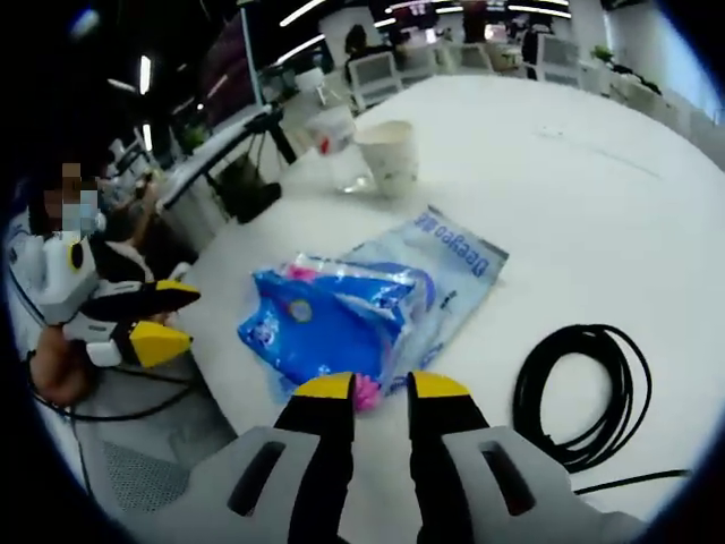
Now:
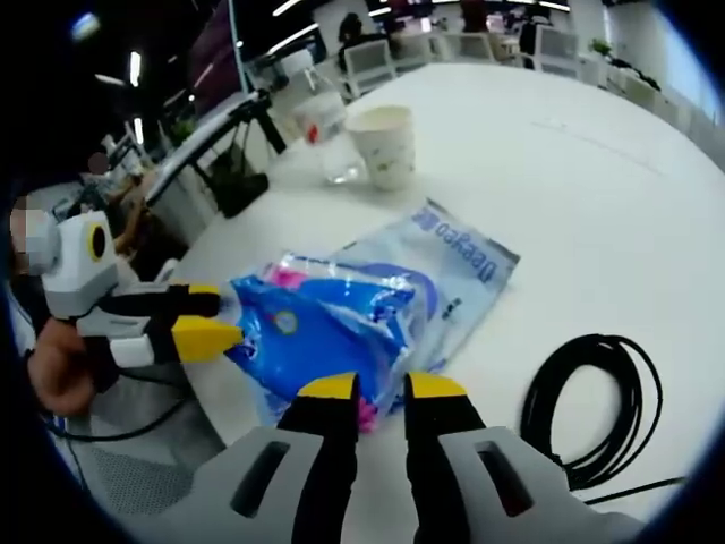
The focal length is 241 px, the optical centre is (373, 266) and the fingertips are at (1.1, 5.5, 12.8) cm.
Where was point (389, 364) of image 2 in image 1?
[392, 345]
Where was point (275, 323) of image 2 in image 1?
[291, 312]
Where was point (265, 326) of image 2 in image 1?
[281, 315]
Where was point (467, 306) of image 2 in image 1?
[462, 298]
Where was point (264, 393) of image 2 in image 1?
[277, 376]
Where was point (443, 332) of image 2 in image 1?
[440, 320]
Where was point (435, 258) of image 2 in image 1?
[434, 257]
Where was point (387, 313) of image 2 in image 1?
[391, 303]
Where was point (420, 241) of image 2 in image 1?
[421, 242]
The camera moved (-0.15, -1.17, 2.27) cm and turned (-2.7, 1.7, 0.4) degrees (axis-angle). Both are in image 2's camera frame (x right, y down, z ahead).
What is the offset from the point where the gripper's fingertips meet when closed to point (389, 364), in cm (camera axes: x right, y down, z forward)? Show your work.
Same point in image 1: (392, 345)
Lens distortion: small
Corrected for the turn = (392, 345) rotated by (2.7, -1.7, -0.4) degrees = (385, 332)
Shift in y = 332 - 364 = -32 px
Pixels from centre = 332 - 266 = 66 px
Depth = (focal length * move down - pixels from centre * move ahead) / shift = (241 * (-1.17) - 66 * 2.27) / (-32) = (-281.97 - 149.82) / (-32) = -431.79 / (-32) = 13.5 cm
Right of the camera ≈ 0.9 cm
Down from the camera ≈ 5.8 cm
From the fingertips = (right, down, depth) - fingertips = (0.9, 5.8, 13.5) - (1.1, 5.5, 12.8) = (-0.2, 0.3, 0.7) cm
Would the fingertips close on that exact spot? maybe
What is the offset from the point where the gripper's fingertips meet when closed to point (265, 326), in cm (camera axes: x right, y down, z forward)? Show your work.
Same point in image 1: (281, 315)
Lens distortion: too large to triangulate
Estimated depth ≈ 14.9 cm
Right of the camera ≈ -7.4 cm
Down from the camera ≈ 4.1 cm
From the fingertips = (right, down, depth) - fingertips = (-7.4, 4.1, 14.9) - (1.1, 5.5, 12.8) = (-8.5, -1.4, 2.1) cm
Would the fingertips close on that exact spot? no
